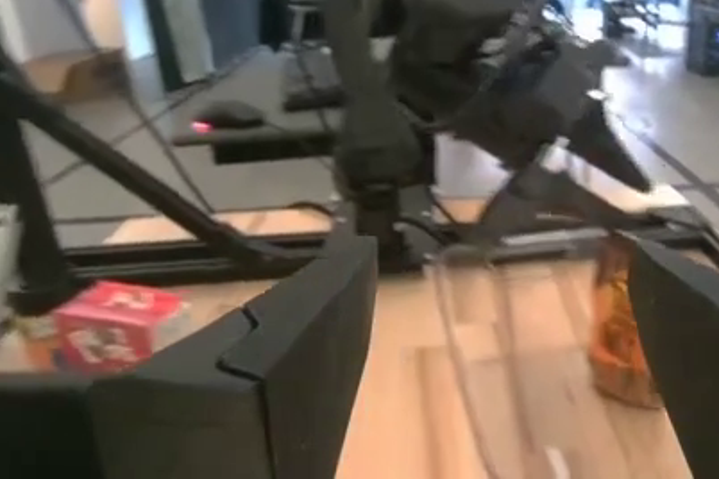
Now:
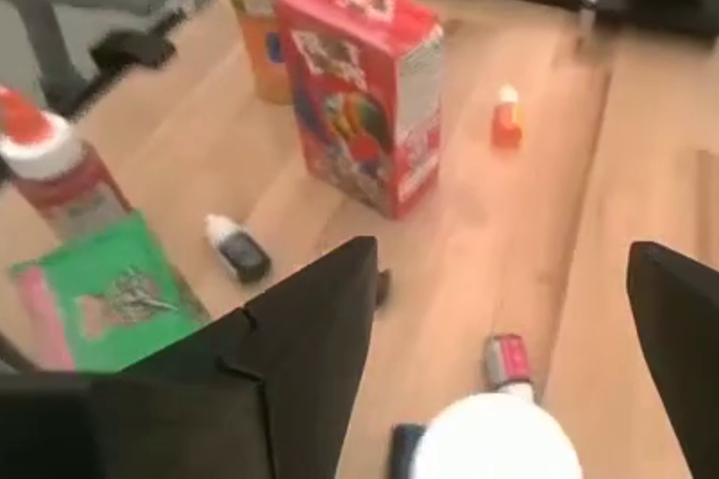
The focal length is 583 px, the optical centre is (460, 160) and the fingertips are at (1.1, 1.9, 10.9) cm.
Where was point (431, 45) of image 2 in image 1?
[180, 315]
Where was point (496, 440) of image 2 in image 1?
out of view
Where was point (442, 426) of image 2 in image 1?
out of view
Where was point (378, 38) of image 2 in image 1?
[136, 318]
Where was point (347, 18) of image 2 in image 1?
[112, 311]
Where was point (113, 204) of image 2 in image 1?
out of view
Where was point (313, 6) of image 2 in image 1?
[84, 309]
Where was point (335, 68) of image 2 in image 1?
[107, 352]
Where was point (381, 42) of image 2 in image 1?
[139, 320]
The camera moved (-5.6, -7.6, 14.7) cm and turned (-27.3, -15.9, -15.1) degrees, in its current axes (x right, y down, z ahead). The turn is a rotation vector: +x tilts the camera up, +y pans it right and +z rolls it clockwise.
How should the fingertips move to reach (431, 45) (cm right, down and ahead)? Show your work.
Match in image 1: (180, 315)
Lens distortion: small
Corrected for the turn = (180, 315) rotated by (27.3, 15.9, 15.1) degrees = (366, -21)
Shift in y = -21 - 45 = -66 px
Pixels from centre = -21 - 160 = -181 px
Depth = (focal length × move down - pixels from centre × move ahead) / shift = (583 × (-7.6) - (-181) × 14.7) / (-66) = (-4430.8 - (-2660.7)) / (-66) = -1770.1 / (-66) = 26.8 cm
Right of the camera = (x - centre x) × depth / focal length = (431 - 460) × 26.8 / 583 = -1.3 cm
Down from the camera = (y - centre y) × depth / focal length = (45 - 160) × 26.8 / 583 = -5.3 cm
From the fingertips = (right, down, depth) - fingertips = (-1.3, -5.3, 26.8) - (1.1, 1.9, 10.9) = (-2.4, -7.2, 15.9) cm
Would the fingertips close on that exact spot? no
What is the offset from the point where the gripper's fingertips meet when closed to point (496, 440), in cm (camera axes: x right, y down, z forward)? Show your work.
Match in image 1: out of view, so can't triangulate
Depth by eye ≈ 15.7 cm
Right of the camera = (x - centre x) × depth / focal length = (496 - 460) × 15.7 / 583 = 1.0 cm
Down from the camera = (y - centre y) × depth / focal length = (440 - 160) × 15.7 / 583 = 7.5 cm
From the fingertips = (right, down, depth) - fingertips = (1.0, 7.5, 15.7) - (1.1, 1.9, 10.9) = (-0.1, 5.6, 4.8) cm
Would the fingertips close on that exact spot? no
